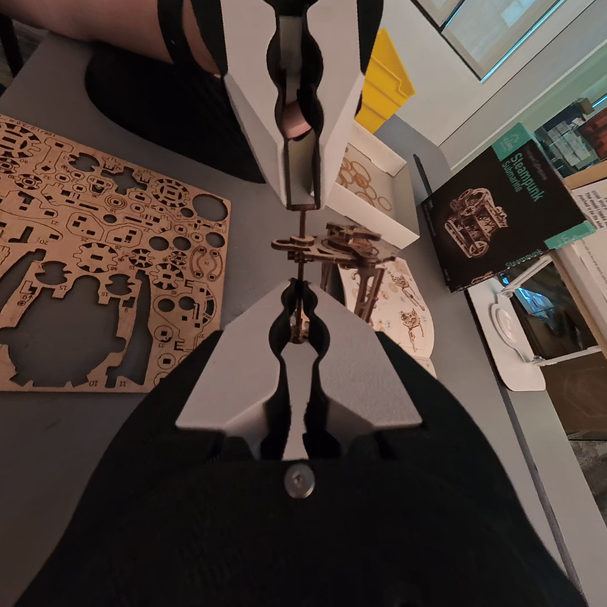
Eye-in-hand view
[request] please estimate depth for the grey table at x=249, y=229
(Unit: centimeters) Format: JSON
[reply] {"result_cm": 25.1}
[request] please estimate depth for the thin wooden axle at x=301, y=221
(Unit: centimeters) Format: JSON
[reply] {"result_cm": 13.3}
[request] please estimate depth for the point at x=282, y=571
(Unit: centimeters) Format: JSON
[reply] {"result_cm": 4.0}
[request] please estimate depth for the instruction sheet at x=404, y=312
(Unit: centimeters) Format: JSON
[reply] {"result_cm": 30.2}
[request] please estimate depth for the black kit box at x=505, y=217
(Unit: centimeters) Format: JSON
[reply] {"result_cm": 36.1}
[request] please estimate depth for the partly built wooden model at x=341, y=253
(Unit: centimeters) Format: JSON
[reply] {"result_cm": 12.4}
